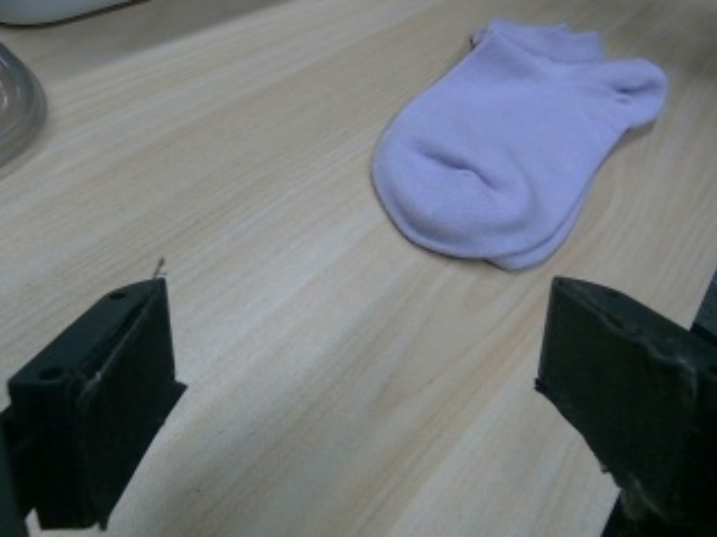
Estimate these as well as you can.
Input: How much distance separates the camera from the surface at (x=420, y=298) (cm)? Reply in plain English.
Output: Seen from the camera, the surface at (x=420, y=298) lies at a depth of 16.5 centimeters.
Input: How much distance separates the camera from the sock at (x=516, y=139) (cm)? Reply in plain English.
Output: Seen from the camera, the sock at (x=516, y=139) lies at a depth of 22.0 centimeters.
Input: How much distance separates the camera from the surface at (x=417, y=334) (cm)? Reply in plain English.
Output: Seen from the camera, the surface at (x=417, y=334) lies at a depth of 15.7 centimeters.
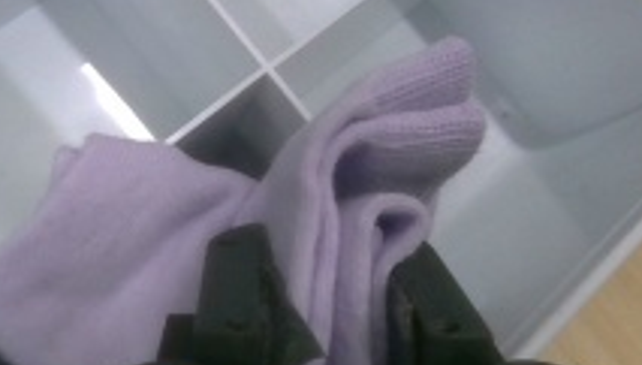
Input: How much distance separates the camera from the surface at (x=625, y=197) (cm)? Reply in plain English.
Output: Seen from the camera, the surface at (x=625, y=197) lies at a depth of 12.6 centimeters.
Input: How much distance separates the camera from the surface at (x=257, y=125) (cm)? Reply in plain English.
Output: Seen from the camera, the surface at (x=257, y=125) lies at a depth of 13.5 centimeters.
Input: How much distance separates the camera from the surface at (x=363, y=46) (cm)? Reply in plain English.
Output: Seen from the camera, the surface at (x=363, y=46) lies at a depth of 18.4 centimeters.
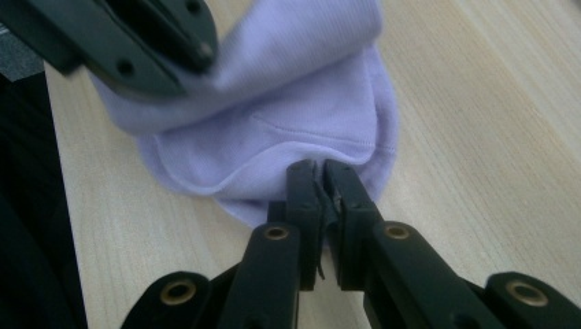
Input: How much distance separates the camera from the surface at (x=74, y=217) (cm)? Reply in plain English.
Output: Seen from the camera, the surface at (x=74, y=217) lies at a depth of 11.8 centimeters.
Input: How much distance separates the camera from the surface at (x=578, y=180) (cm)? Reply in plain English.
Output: Seen from the camera, the surface at (x=578, y=180) lies at a depth of 11.0 centimeters.
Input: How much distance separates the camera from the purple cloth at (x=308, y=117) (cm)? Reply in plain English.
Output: Seen from the camera, the purple cloth at (x=308, y=117) lies at a depth of 10.0 centimeters.
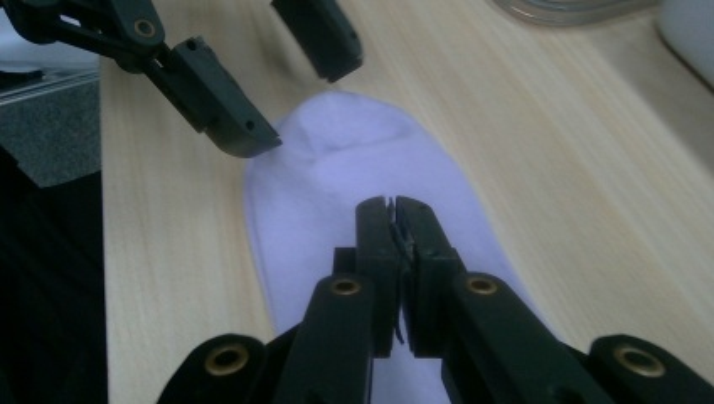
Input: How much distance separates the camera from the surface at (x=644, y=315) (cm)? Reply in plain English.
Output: Seen from the camera, the surface at (x=644, y=315) lies at a depth of 12.3 centimeters.
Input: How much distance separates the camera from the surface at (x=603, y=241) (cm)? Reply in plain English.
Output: Seen from the camera, the surface at (x=603, y=241) lies at a depth of 13.5 centimeters.
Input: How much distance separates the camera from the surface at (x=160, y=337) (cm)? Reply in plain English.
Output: Seen from the camera, the surface at (x=160, y=337) lies at a depth of 12.2 centimeters.
